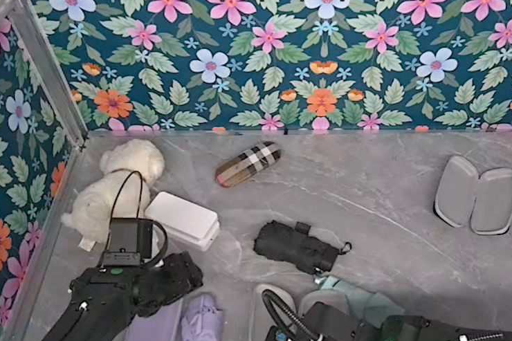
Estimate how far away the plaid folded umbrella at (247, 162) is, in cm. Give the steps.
Endpoints: (216, 182), (278, 143)
Physical size ≈ 16.6 cm
Apparent size = √((278 - 216)² + (182 - 143)²) = 73 px
Focal length ≈ 510 px
Depth = focal length · physical size / apparent size = 510 · 16.6 / 73 = 116.0 cm
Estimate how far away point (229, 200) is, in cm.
110.1
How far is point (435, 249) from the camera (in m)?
1.028
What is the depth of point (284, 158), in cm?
118.4
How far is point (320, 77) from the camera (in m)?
1.152
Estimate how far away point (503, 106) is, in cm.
121.4
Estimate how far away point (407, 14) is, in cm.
103.1
